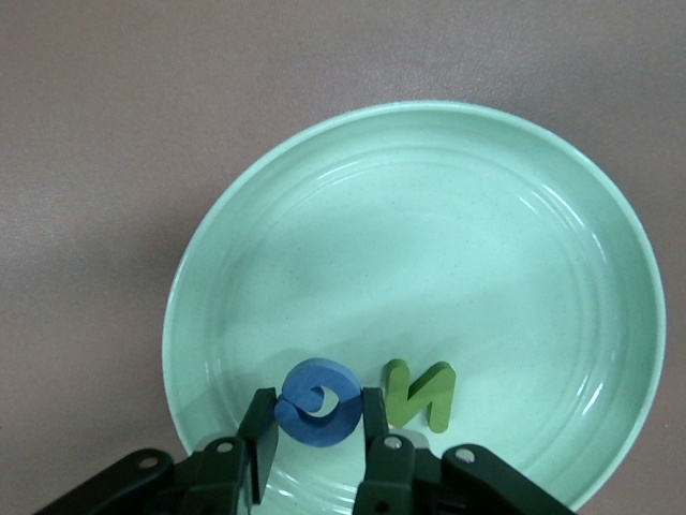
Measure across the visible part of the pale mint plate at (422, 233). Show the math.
Actual size: about 18.7 cm
Edge pixels: (184, 255), (664, 328)
Size in pixels = sqrt((664 - 184)^2 + (328 - 255)^2) = 486 px
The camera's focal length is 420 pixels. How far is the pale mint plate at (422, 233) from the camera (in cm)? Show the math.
Depth = focal length * actual size / size in pixels = 420 * 18.7 / 486 = 16.2 cm
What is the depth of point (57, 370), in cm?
18.5
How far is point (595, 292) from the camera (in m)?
0.18
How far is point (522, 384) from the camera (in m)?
0.19
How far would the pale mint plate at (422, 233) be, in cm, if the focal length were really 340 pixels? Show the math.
Depth = focal length * actual size / size in pixels = 340 * 18.7 / 486 = 13.1 cm
